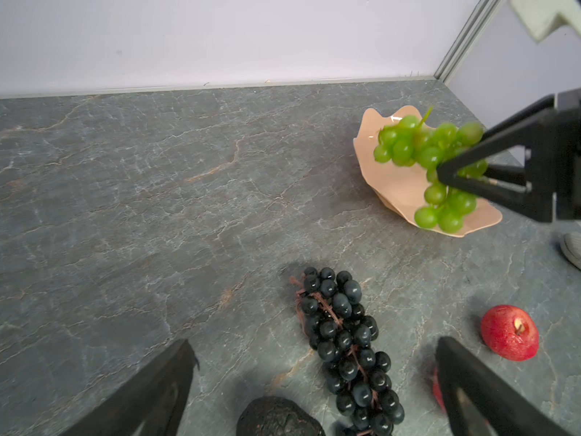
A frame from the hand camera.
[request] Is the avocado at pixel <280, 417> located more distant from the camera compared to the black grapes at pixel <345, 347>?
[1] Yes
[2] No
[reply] [2] No
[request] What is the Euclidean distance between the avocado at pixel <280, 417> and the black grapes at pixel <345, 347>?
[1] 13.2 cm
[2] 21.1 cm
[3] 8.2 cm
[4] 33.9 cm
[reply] [3] 8.2 cm
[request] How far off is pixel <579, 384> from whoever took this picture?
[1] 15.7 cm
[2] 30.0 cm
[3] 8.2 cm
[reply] [2] 30.0 cm
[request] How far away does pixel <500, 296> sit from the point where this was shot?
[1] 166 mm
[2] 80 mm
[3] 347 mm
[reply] [3] 347 mm
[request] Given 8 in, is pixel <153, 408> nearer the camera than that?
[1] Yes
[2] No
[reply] [1] Yes
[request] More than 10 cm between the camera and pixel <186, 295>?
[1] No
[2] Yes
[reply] [2] Yes
